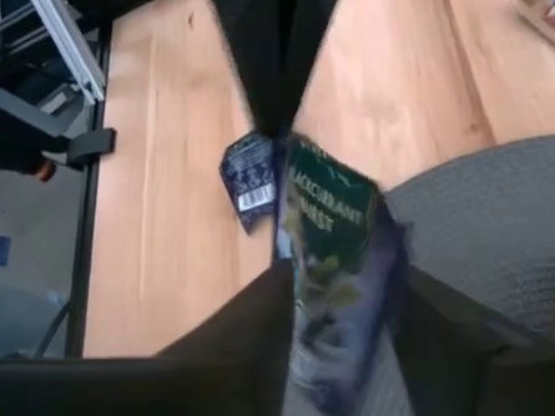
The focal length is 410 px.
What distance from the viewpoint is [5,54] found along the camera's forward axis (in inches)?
20.26

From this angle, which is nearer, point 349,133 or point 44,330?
point 349,133

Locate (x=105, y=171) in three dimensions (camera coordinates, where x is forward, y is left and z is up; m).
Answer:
(0.391, 0.161, 0.035)

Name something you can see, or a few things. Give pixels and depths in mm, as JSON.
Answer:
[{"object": "dark navy sachet", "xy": [331, 234], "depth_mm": 101}]

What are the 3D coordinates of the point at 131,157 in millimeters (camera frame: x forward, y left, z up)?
(382, 133, 47)

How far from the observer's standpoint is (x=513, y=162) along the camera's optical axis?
228 millimetres

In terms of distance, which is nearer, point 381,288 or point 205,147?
point 381,288

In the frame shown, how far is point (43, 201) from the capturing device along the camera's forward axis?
1704 millimetres

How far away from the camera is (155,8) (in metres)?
0.44

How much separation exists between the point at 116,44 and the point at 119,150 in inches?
5.54

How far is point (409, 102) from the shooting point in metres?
0.27

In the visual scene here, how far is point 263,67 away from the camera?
0.11 metres

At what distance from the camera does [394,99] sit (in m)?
0.28

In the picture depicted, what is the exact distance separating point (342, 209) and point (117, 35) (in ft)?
1.47

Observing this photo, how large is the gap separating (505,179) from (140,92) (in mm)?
337

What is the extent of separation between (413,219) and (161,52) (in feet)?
1.01

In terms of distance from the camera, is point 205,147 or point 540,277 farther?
point 205,147

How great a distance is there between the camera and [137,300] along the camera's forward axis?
1.066 ft
